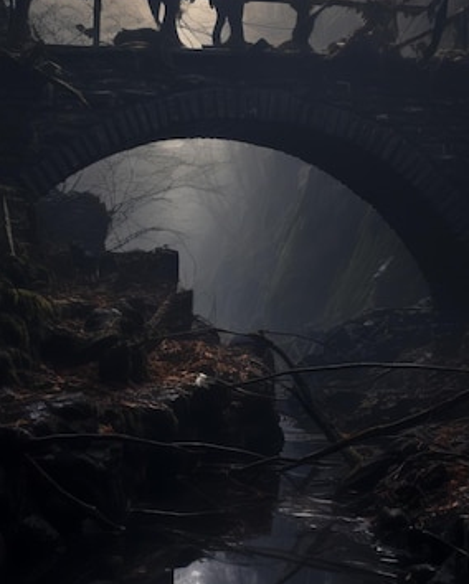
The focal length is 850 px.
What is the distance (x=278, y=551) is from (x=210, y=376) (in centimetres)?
332

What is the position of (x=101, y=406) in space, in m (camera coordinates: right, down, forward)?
(-1.07, 0.92, 7.01)

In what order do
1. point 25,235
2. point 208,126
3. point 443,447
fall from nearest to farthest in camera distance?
1. point 443,447
2. point 25,235
3. point 208,126

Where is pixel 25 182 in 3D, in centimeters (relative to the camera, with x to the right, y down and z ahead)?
(-307, -161, 1242)

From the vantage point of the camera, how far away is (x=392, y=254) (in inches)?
941

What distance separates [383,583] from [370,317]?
44.9 ft

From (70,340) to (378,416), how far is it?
523cm

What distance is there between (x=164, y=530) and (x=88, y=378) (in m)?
2.03

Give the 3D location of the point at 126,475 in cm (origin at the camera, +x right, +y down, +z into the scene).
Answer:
(-83, 140, 671)

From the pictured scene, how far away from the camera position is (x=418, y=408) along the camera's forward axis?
11.5 meters

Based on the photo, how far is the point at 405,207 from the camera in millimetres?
15415

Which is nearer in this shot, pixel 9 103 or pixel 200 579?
pixel 200 579

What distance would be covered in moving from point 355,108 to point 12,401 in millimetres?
9018

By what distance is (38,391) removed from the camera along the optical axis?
720cm

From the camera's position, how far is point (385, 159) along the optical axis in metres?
14.0

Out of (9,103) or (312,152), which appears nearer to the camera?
(9,103)

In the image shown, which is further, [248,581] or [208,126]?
[208,126]

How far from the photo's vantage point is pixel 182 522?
21.8ft

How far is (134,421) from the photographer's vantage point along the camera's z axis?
278 inches

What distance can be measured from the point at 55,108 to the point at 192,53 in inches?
91.8

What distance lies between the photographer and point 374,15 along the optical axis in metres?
14.0

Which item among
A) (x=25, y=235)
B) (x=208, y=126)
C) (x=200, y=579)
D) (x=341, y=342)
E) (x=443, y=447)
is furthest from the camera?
(x=341, y=342)

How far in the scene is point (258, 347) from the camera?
1376 cm
